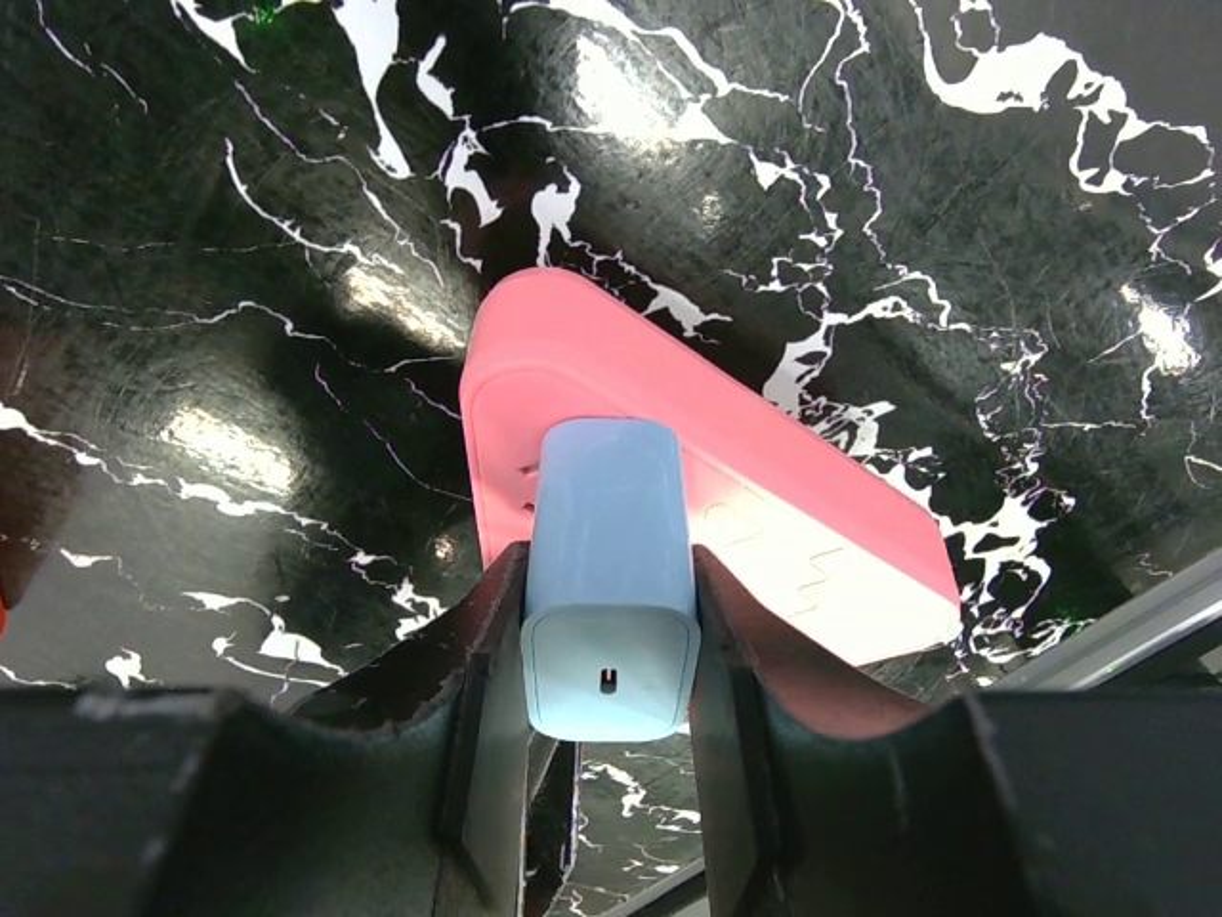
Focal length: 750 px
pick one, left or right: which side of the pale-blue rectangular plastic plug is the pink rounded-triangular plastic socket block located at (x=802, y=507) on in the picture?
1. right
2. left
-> 1
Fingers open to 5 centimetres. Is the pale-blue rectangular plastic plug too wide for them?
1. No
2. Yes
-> 1
